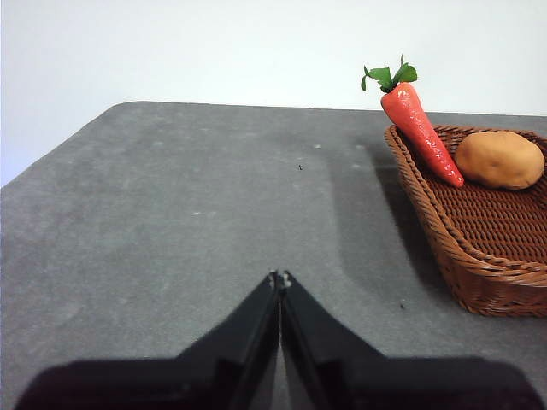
Measured in 3D, the distance from the spot at pixel column 121, row 366 to the spot at pixel column 38, row 275 is 313 mm.
Relative to the camera, the spot at pixel column 443, row 265 sits at a depth of 316 mm.
Relative to the camera, the spot at pixel column 132, row 184 sits at a depth of 457 mm.
